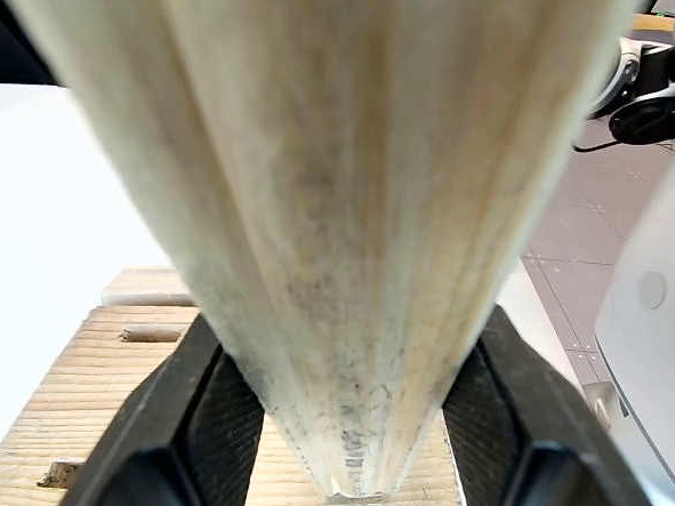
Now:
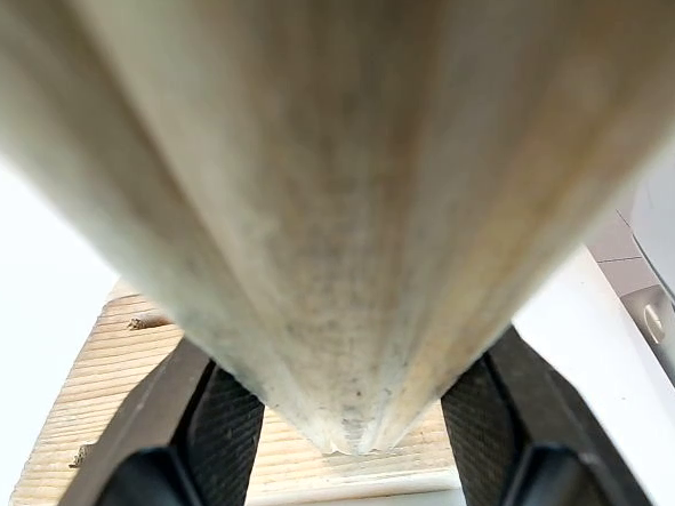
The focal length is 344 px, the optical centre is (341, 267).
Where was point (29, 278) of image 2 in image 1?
[45, 280]
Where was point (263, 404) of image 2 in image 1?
on the gripper
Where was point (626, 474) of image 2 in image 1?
on the gripper
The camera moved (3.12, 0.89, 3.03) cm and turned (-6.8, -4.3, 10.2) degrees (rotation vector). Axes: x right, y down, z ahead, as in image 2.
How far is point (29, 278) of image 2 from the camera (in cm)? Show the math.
Same point in image 1: (45, 280)
Lens distortion: small
With the camera's turn undone = (45, 280) rotated by (6.8, 4.3, -10.2) degrees = (92, 287)
Shift in x = 92 − 29 = 63 px
Pixels from centre = 92 − 341 = -249 px
Depth = (focal length × move right − pixels from centre × move ahead) / shift = (344 × 3.12 − (-249) × 3.03) / 63 = (1073.28 − (-754.47)) / 63 = 1827.75 / 63 = 29.0 cm
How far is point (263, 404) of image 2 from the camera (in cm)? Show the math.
Same point in image 1: it moves with the camera, so can't triangulate
Estimated depth ≈ 8.1 cm
